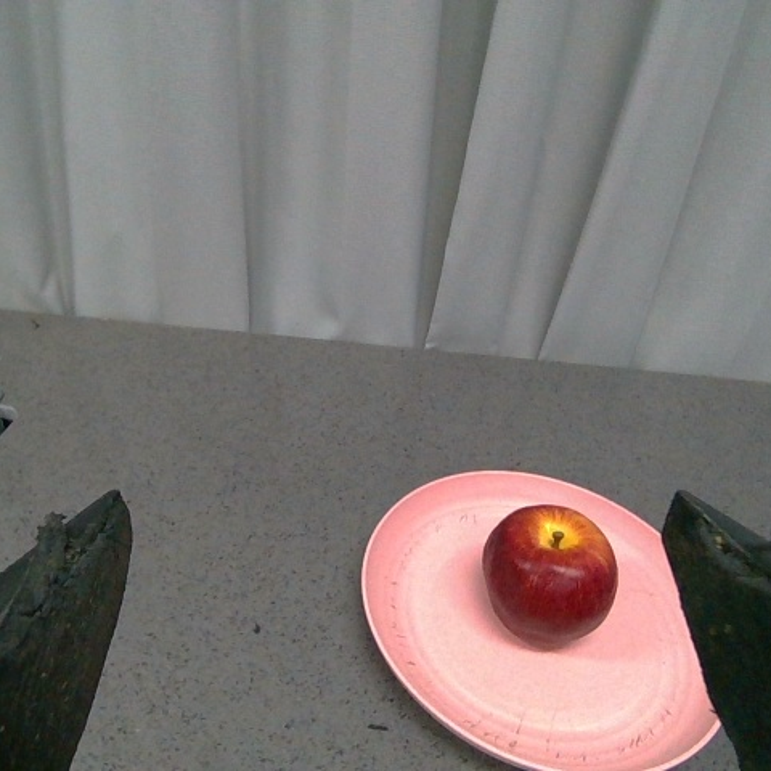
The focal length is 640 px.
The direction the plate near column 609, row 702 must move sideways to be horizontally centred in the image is left.
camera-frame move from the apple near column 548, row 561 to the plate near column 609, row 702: 37 millimetres to the right, 84 millimetres down and 3 millimetres forward
